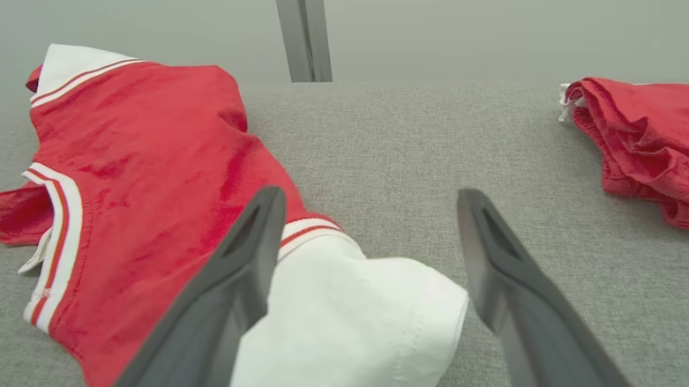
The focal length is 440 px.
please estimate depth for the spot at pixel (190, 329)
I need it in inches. About 2.8 inches.
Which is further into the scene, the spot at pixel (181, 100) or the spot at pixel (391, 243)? It would be the spot at pixel (181, 100).
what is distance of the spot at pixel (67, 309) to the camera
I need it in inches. About 8.6 inches from the camera.
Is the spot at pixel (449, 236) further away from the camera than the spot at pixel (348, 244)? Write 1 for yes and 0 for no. 1
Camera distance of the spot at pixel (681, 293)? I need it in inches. The depth is 8.1 inches.
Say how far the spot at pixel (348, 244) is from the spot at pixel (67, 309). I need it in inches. Somewhere around 5.7 inches.
